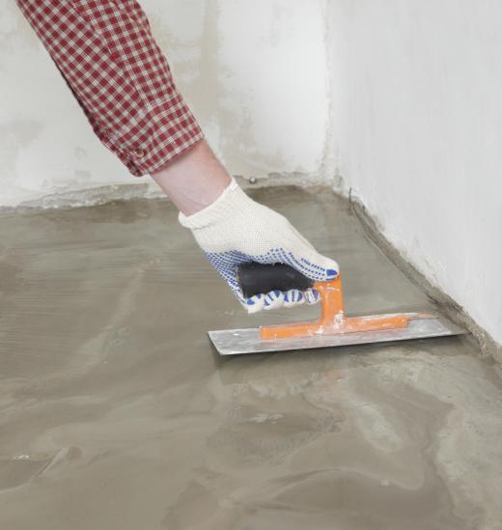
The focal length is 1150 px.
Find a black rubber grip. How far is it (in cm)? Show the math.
Position in the image: (270, 278)
Edge pixels: (237, 276), (313, 281)
Apparent size = sqrt((313 - 237)^2 + (281 - 276)^2) = 76 px
Actual size ≈ 8.2 cm
Depth = focal length * actual size / apparent size = 1150 * 8.2 / 76 = 124.1 cm
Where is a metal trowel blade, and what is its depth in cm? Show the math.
Position in the image: (326, 340)
Edge pixels: (214, 346), (465, 330)
Apparent size = sqrt((465 - 214)^2 + (346 - 330)^2) = 252 px
Actual size ≈ 29.3 cm
Depth = focal length * actual size / apparent size = 1150 * 29.3 / 252 = 133.7 cm
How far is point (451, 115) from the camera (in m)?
1.371
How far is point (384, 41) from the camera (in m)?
1.596
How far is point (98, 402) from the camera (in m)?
1.265
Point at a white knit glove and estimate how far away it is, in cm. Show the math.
Position in the image: (256, 243)
Edge pixels: (181, 214), (318, 293)
Apparent size = sqrt((318 - 181)^2 + (293 - 214)^2) = 158 px
Actual size ≈ 16.7 cm
Depth = focal length * actual size / apparent size = 1150 * 16.7 / 158 = 121.6 cm
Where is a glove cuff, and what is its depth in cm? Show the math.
Position in the image: (217, 209)
Edge pixels: (183, 226), (244, 193)
Apparent size = sqrt((244 - 183)^2 + (226 - 193)^2) = 69 px
Actual size ≈ 7.1 cm
Depth = focal length * actual size / apparent size = 1150 * 7.1 / 69 = 118.3 cm
